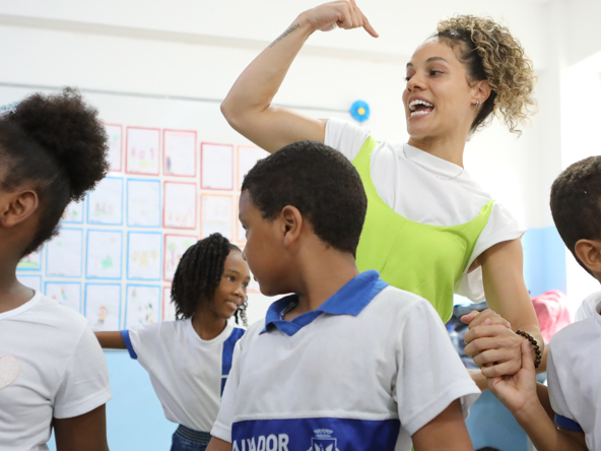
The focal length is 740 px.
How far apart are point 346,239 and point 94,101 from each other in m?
2.98

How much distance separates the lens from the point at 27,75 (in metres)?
3.71

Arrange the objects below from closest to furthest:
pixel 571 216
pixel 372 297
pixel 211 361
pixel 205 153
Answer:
pixel 372 297
pixel 571 216
pixel 211 361
pixel 205 153

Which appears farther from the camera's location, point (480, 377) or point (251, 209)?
point (480, 377)

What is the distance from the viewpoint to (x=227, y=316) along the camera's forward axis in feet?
8.27

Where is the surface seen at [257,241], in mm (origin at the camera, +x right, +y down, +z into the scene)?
(-62, 23, 1054)

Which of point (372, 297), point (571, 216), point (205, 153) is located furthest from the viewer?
point (205, 153)

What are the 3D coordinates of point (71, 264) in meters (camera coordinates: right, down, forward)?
(-1.13, 0.19, 3.62)

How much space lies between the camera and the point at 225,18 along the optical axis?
3910 mm

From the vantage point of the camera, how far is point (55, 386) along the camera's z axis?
3.34 feet

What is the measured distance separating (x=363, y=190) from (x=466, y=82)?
46 centimetres

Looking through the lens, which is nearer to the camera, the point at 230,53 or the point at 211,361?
the point at 211,361

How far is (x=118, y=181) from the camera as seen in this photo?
12.3 feet

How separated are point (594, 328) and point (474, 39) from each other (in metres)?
0.63

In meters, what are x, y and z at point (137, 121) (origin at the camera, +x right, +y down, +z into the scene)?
(-0.84, -0.53, 3.82)

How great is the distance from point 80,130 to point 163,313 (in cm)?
259

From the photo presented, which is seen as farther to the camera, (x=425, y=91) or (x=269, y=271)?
(x=425, y=91)

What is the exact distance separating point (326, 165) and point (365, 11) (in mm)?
3300

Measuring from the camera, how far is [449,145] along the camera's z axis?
1.44 meters

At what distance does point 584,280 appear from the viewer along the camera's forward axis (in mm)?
4237

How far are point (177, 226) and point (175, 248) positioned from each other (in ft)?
0.39

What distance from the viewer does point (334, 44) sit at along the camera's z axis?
4.03m

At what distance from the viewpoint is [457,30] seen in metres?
1.51
